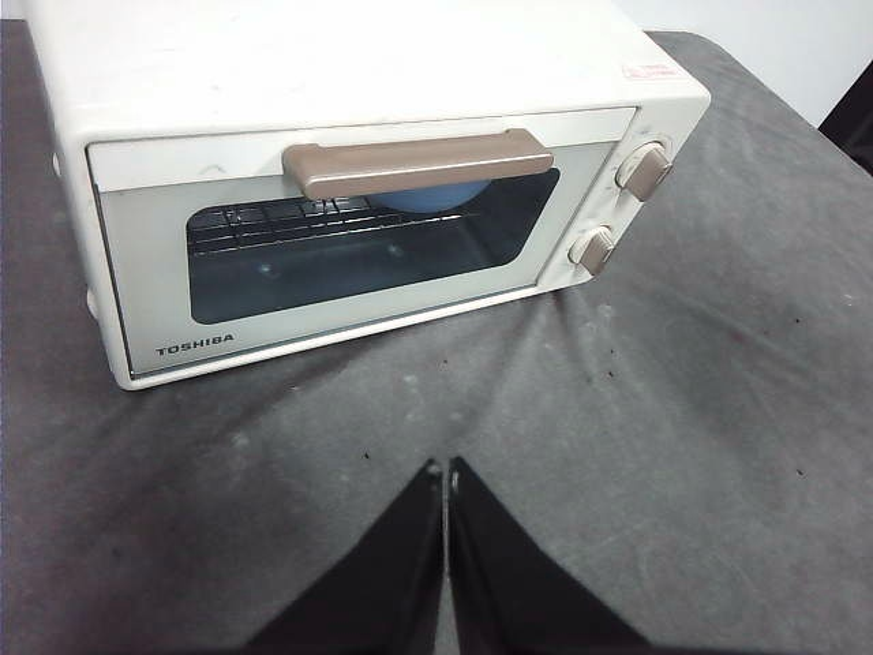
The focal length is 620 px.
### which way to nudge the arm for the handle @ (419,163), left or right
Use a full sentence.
Horizontally, the handle @ (419,163) is offset from the gripper to the left.

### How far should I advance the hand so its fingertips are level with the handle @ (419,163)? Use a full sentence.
The along-axis distance from the fingertips to the handle @ (419,163) works out to 188mm.

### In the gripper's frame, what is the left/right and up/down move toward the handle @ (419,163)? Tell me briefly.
You'd move 14mm to the left and 43mm up.

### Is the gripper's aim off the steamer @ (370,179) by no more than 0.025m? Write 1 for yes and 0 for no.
0

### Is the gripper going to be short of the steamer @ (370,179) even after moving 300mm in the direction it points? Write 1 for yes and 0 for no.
0

